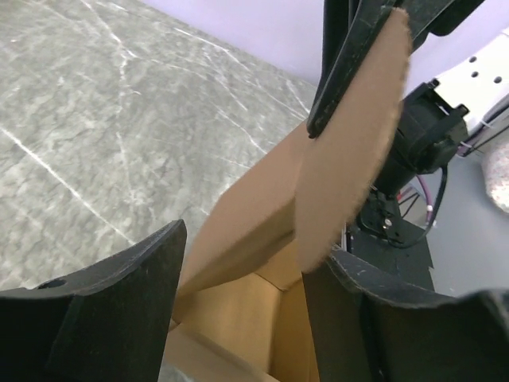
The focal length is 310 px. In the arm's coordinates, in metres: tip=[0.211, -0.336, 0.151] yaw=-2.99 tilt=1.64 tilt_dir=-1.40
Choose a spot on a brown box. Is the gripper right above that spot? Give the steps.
Brown box: at (242, 329)
Where the gripper would land: (241, 230)
Error right in the picture ≈ 0.045 m
Error up in the picture ≈ 0.004 m
Picture right, in the arm's axes = (cos(yaw), sin(yaw)) = (cos(-2.99), sin(-2.99)) = (-0.989, -0.151)
Picture up, in the arm's axes = (-sin(yaw), cos(yaw)) = (0.151, -0.989)
Move = error right × picture right + error up × picture up = 0.045 × (-0.989, -0.151) + 0.004 × (0.151, -0.989) = (-0.044, -0.011) m
New position = tip + move = (0.211, -0.336) + (-0.044, -0.011) = (0.167, -0.347) m
Length of the move = √((-0.044)² + (-0.011)²) = 0.045 m
Lined up (within 0.02 m)? 0.045 ≥ 0.02, so no
